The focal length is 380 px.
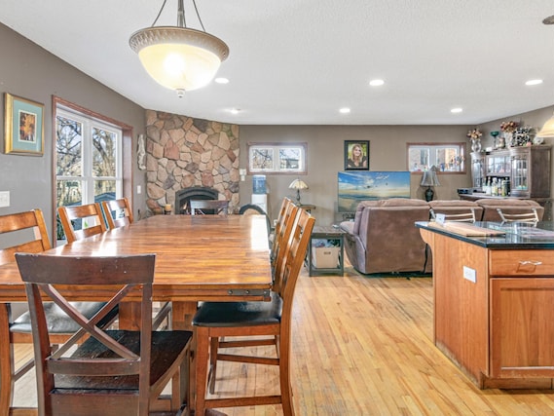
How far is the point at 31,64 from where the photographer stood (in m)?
3.16

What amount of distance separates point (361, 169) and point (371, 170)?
0.21 m

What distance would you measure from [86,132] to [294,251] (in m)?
3.84

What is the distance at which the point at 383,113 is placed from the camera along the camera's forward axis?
6701 mm

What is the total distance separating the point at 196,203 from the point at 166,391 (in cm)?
221

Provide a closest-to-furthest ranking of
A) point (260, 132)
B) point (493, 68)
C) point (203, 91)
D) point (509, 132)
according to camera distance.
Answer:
1. point (493, 68)
2. point (203, 91)
3. point (509, 132)
4. point (260, 132)

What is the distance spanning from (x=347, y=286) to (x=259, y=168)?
13.9 feet

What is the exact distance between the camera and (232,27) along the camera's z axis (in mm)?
2949

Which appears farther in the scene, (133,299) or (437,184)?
(437,184)

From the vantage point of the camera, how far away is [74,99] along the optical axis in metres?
3.91

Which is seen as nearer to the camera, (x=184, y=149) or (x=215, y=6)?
(x=215, y=6)

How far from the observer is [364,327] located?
315 cm

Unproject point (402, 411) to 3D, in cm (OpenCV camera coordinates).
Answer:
(65, 105, 199)

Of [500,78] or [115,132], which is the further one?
[115,132]

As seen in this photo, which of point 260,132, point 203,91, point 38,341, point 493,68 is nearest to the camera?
point 38,341

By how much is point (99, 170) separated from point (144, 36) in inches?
152

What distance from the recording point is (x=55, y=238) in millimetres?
3594

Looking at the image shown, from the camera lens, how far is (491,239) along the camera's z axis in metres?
2.17

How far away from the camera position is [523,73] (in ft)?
14.0

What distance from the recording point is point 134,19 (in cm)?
277

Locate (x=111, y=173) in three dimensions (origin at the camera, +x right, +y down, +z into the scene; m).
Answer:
(-2.39, -0.49, 5.42)

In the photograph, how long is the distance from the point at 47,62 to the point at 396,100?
4.45 m

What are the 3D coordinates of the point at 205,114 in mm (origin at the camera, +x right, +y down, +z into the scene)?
(-1256, -1649, 6683)
